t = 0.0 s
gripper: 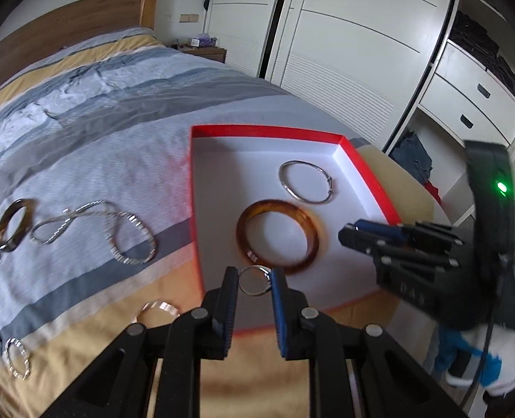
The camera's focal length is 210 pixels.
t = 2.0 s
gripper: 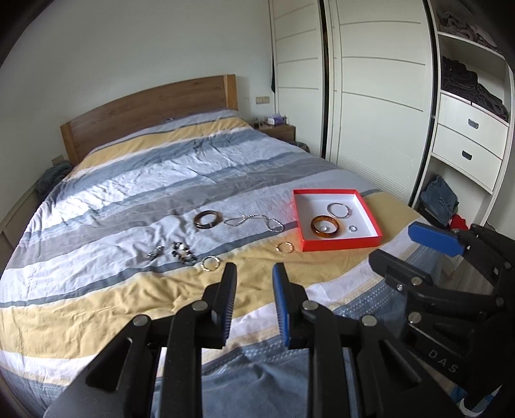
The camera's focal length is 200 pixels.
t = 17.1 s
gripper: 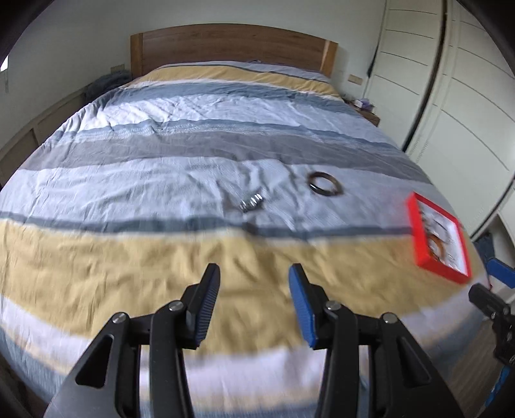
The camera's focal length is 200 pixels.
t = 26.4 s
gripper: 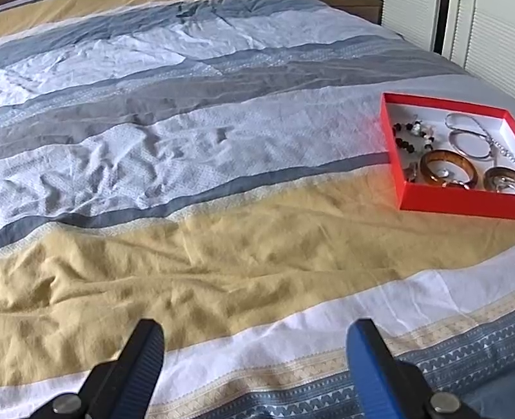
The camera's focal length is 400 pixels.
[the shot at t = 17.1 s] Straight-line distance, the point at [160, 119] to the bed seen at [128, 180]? It comes to 33.6 centimeters.
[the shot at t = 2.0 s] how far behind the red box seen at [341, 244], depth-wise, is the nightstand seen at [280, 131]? Estimated 142.5 centimeters.
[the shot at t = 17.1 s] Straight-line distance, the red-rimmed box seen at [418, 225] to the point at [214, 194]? They're about 43.3 centimeters apart.
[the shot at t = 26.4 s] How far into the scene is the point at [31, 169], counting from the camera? About 47.4 centimeters from the camera.
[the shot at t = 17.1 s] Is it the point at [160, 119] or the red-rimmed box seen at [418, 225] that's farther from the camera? That's the point at [160, 119].
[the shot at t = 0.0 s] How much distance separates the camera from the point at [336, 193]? 24.9 centimeters or so.
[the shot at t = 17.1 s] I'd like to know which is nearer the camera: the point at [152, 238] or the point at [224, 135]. It's the point at [152, 238].
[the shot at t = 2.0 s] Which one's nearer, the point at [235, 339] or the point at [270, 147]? Pretty sure it's the point at [235, 339].
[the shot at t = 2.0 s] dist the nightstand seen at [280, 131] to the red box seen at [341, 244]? It's about 169.6 centimeters.
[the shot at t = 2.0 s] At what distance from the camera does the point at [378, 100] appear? Somewhere near 94.3 centimeters.
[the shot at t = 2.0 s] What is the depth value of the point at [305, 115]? The point at [305, 115] sits about 168.7 centimeters away.
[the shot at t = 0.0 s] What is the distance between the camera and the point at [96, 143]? It's roughly 22.0 centimeters from the lens.
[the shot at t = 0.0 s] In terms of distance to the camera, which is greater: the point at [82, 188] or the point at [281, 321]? The point at [82, 188] sits farther back.
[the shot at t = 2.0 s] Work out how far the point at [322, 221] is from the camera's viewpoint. I'd estimate 50.3 centimeters.
